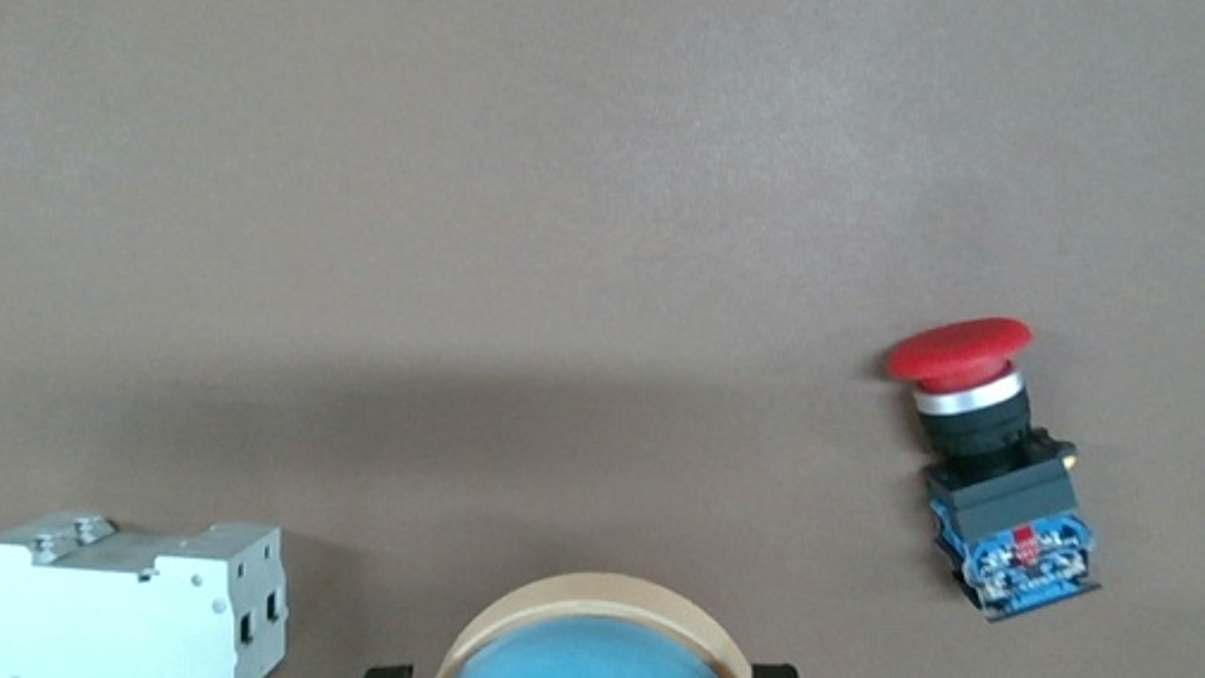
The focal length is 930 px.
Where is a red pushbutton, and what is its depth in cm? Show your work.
Position in the image: (955, 356)
Opposite edges: (890, 374), (1029, 339)
Apparent size = sqrt((1029 - 890)^2 + (374 - 339)^2) = 143 px
True size: about 3.7 cm
Depth = focal length * true size / apparent size = 930 * 3.7 / 143 = 24.1 cm
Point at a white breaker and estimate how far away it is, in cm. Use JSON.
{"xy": [127, 636], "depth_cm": 25.4}
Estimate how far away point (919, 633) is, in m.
0.28
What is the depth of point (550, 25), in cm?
26.6
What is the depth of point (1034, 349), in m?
0.27
